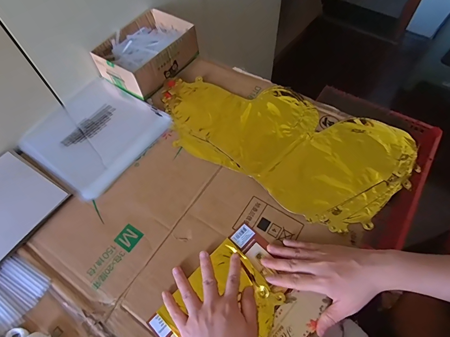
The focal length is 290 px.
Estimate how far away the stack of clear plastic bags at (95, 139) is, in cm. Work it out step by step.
Edge pixels: (53, 174), (134, 96)
Physical span: about 21.2 cm
Span in the image = sqrt((134 - 53)^2 + (174 - 96)^2) = 112 px
Depth = focal length * physical span / span in the image = 290 * 21.2 / 112 = 54.9 cm
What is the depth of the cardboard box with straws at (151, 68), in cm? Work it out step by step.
Edge pixels: (110, 82), (187, 21)
Physical span: about 20.5 cm
Span in the image = sqrt((187 - 110)^2 + (82 - 21)^2) = 98 px
Depth = focal length * physical span / span in the image = 290 * 20.5 / 98 = 60.7 cm
